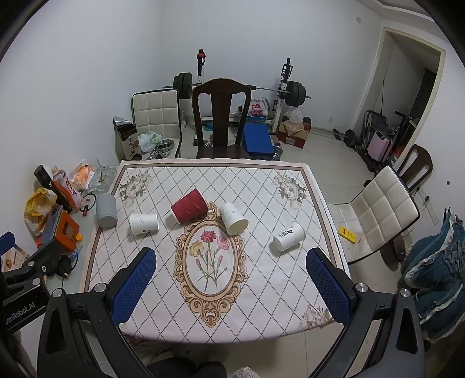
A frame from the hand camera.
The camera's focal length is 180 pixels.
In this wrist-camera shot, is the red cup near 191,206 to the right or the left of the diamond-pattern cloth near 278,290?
left

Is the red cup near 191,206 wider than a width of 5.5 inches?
no

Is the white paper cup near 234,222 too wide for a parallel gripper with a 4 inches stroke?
no

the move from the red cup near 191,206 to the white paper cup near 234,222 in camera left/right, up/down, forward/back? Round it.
right: 5 inches, down: 2 inches, back: 1 inch

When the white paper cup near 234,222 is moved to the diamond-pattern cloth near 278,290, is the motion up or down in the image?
down

